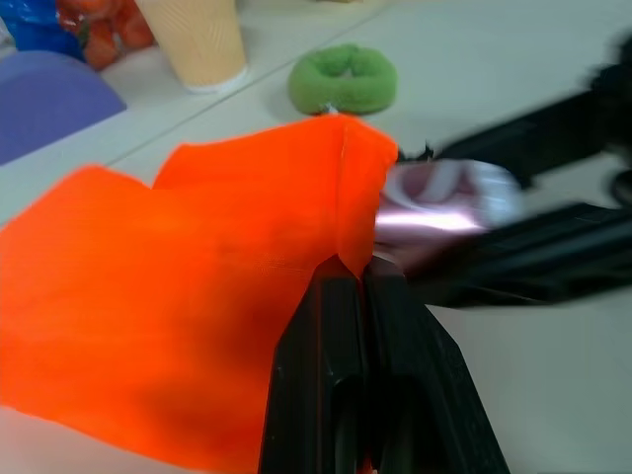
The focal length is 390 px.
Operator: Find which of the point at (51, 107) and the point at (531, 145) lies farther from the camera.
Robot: The point at (51, 107).
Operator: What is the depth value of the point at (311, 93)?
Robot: Roughly 0.249 metres.
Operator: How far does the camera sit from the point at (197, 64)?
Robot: Roughly 0.292 metres.
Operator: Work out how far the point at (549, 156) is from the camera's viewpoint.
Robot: Roughly 0.126 metres.
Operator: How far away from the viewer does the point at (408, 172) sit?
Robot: Roughly 0.103 metres.
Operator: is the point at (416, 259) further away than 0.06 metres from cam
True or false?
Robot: True.
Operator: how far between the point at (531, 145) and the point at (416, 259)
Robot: Roughly 0.061 metres.
